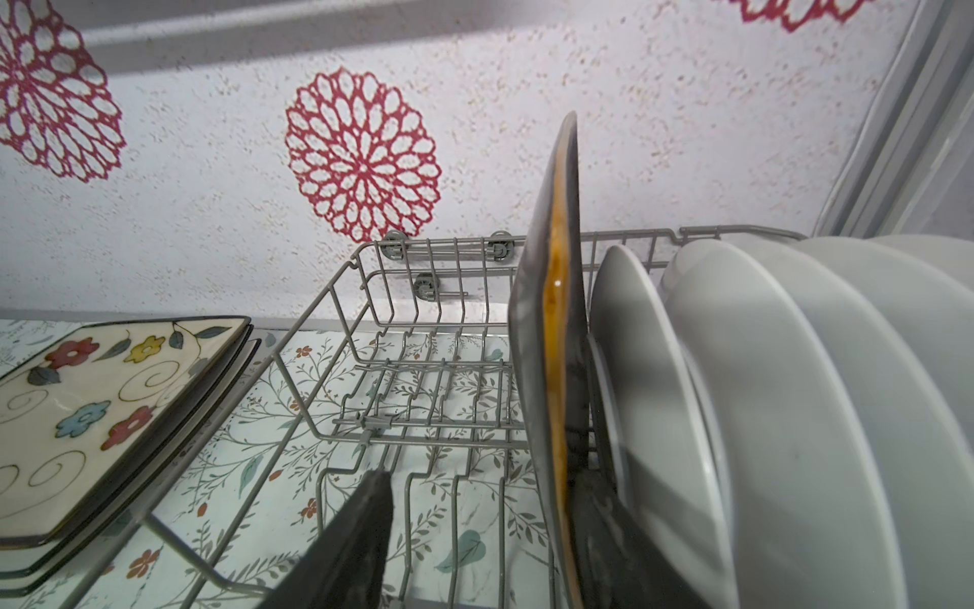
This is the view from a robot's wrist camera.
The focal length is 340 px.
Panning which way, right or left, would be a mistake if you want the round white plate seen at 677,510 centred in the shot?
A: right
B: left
B
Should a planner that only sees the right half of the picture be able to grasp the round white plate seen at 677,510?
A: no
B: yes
B
